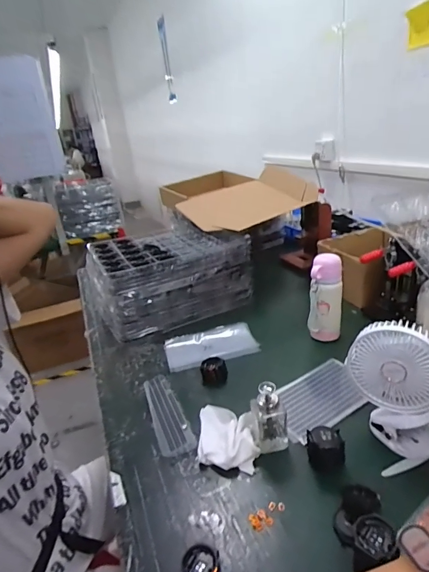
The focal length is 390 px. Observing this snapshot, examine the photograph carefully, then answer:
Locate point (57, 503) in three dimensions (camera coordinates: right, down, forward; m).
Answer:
(-0.269, 0.372, 0.659)

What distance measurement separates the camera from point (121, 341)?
1.072 m

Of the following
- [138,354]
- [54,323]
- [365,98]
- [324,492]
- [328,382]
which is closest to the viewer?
[324,492]

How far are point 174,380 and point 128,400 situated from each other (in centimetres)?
10.9

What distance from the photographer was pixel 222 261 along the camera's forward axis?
1.147 meters

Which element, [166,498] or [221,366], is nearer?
[166,498]

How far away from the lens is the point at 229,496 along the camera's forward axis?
591mm

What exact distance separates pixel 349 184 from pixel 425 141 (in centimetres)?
33.2

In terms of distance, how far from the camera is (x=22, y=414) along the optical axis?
61.1 cm

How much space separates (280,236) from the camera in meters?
1.639

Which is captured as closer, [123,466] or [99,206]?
[123,466]

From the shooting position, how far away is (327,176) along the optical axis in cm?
176.1

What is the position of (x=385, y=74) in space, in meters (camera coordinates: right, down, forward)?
(0.630, -0.781, 1.421)

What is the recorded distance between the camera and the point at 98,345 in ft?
3.614

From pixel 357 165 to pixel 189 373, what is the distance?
121.3 cm

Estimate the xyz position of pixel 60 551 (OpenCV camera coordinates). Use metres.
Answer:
(-0.255, 0.441, 0.641)

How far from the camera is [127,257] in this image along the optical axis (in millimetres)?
1099

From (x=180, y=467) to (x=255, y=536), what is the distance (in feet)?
0.544

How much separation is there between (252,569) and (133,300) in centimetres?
67.2

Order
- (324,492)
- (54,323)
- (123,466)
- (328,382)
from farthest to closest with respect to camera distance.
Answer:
1. (54,323)
2. (328,382)
3. (123,466)
4. (324,492)

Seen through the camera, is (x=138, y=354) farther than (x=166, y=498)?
Yes

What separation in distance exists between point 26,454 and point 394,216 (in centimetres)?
79.3

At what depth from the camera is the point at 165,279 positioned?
105.3 centimetres
